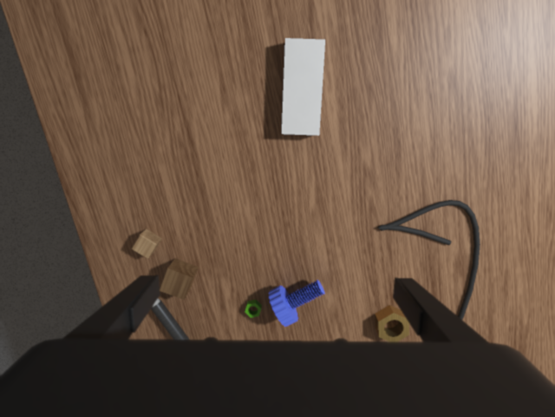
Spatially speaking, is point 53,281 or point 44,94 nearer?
point 44,94

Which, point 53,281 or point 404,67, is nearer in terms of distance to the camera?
point 404,67

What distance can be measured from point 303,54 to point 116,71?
21.3 centimetres

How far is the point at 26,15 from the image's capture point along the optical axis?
16.18 inches

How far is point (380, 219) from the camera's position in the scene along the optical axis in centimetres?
45.9

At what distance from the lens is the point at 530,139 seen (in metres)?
0.43

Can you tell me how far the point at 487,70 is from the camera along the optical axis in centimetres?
41.4

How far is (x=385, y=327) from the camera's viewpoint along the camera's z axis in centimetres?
49.4

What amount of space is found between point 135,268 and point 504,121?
48.3 centimetres

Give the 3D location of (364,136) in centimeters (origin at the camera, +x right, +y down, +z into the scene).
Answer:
(10.2, -8.4, 43.5)

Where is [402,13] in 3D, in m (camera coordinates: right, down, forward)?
(0.136, -0.211, 0.402)

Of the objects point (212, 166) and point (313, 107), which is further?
point (212, 166)

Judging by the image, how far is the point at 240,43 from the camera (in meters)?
0.41

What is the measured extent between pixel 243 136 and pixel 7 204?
1078 mm

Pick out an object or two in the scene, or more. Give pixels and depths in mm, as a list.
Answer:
- bolt (290, 302): 455 mm
- nut (254, 304): 481 mm
- block (303, 86): 400 mm
- cube (179, 279): 450 mm
- marker (168, 321): 484 mm

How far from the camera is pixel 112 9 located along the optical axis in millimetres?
408

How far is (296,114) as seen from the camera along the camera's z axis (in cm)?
40.7

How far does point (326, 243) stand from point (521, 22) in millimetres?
325
